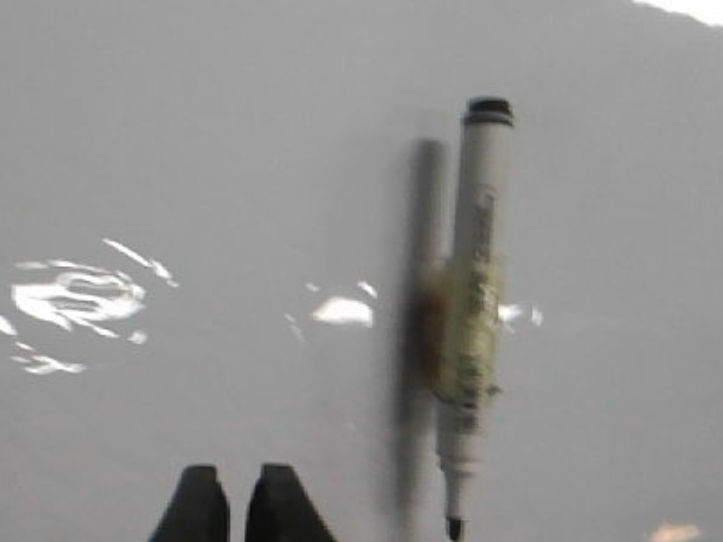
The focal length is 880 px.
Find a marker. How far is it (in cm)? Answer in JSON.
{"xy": [475, 272], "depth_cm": 26.4}
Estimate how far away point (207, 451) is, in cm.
24.3
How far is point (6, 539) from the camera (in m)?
0.218
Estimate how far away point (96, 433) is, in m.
0.229
